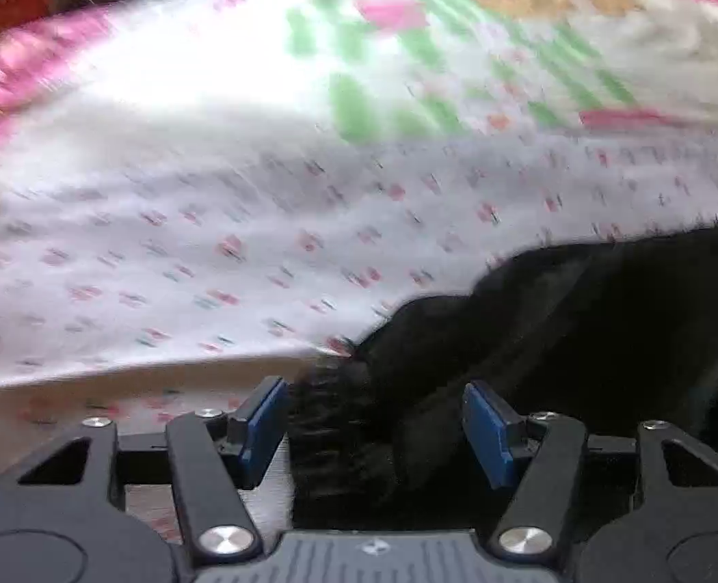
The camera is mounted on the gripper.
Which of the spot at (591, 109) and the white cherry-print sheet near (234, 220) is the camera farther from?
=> The spot at (591, 109)
